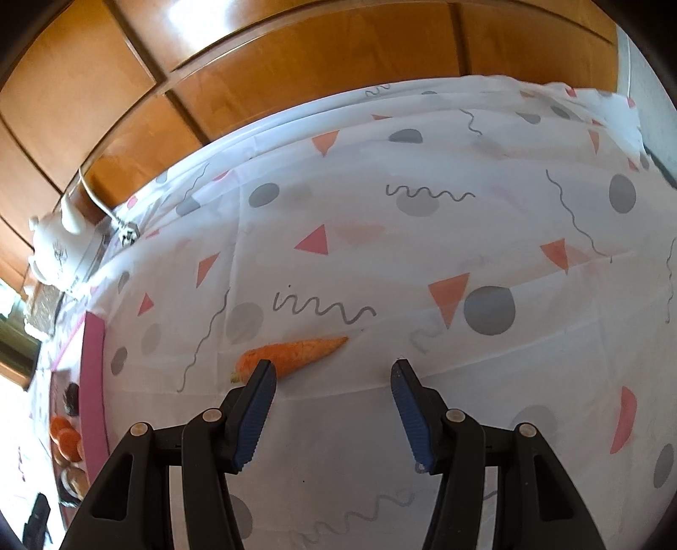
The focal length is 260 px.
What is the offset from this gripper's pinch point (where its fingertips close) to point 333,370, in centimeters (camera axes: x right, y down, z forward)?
(-0.1, 0.3, 0.2)

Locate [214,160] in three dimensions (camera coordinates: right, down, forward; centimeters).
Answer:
(-15.8, -17.9, 28.8)

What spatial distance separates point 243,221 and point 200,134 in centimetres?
22.0

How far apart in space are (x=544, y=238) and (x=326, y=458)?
18.5 cm

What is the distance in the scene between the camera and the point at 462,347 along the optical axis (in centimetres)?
11.6

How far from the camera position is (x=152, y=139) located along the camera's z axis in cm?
27.7

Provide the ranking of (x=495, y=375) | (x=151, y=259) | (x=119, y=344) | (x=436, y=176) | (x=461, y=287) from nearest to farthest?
(x=495, y=375) < (x=461, y=287) < (x=436, y=176) < (x=119, y=344) < (x=151, y=259)

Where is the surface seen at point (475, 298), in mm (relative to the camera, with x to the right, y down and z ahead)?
(77, 2, 125)

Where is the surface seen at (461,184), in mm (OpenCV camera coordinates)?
(96, -83, 165)

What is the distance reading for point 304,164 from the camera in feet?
0.703

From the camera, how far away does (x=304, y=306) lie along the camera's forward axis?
0.511 feet

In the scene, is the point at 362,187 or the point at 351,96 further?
the point at 351,96

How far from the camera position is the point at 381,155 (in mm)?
196

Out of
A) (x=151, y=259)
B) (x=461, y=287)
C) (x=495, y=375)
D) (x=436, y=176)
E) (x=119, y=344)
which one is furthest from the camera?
(x=151, y=259)

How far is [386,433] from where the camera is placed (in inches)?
4.26

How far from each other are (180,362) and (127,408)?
0.271 ft

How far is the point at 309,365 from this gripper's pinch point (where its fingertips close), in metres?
0.015

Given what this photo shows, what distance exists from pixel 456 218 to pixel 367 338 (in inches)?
3.93

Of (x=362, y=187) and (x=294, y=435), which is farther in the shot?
(x=362, y=187)

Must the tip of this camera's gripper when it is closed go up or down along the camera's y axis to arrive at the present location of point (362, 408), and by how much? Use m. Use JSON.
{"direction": "down", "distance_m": 0.018}

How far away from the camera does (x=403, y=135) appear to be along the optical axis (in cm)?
19.0

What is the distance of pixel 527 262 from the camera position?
0.404 ft

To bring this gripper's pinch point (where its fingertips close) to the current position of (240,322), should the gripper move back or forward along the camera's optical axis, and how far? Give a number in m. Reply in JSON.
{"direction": "forward", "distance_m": 0.037}

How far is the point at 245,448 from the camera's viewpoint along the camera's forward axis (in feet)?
0.228

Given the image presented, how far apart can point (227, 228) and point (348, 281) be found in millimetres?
134

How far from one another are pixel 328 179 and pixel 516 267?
160 mm

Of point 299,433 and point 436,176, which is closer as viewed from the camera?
point 299,433
